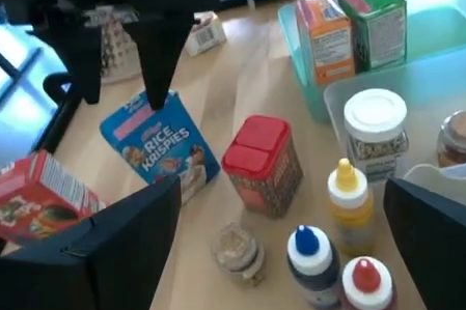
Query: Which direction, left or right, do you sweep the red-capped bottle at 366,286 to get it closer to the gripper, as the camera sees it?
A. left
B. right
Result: A. left
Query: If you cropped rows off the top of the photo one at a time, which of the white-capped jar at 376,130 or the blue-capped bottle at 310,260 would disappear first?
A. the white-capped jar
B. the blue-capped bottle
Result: A. the white-capped jar
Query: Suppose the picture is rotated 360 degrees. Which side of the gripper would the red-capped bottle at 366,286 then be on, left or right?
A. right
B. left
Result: A. right
